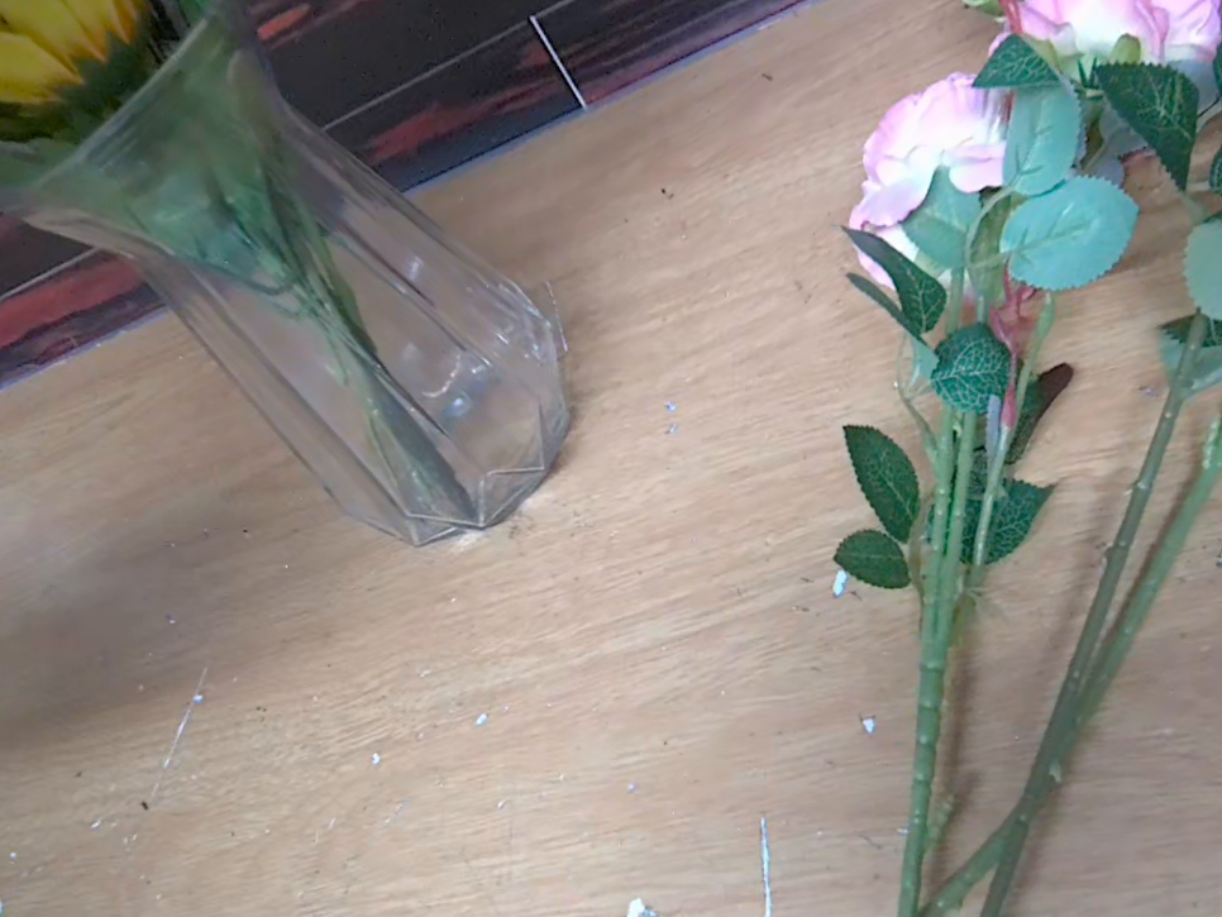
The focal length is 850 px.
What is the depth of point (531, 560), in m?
0.338
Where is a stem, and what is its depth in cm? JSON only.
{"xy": [1089, 682], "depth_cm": 23.2}
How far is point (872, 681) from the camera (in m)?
0.259
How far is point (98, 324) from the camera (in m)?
0.625
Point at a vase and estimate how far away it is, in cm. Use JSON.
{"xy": [381, 344], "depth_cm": 30.3}
